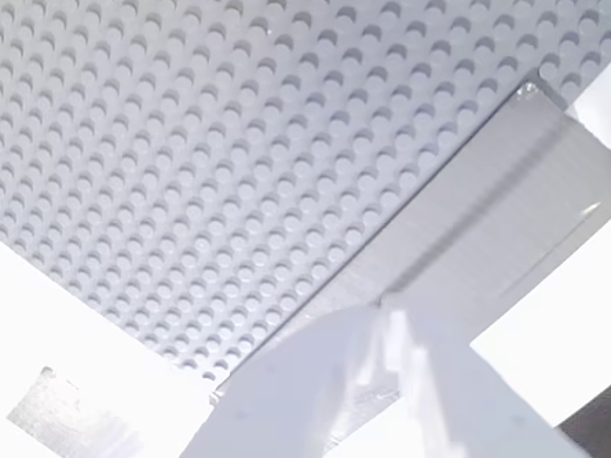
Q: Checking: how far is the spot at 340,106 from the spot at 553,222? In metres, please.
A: The distance is about 0.068 metres.
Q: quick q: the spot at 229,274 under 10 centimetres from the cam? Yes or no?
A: no
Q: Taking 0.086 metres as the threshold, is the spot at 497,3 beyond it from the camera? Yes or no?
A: yes
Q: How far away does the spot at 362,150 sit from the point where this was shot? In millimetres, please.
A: Estimated at 202 millimetres.
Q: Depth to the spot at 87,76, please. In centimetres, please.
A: Estimated at 20.4 centimetres.
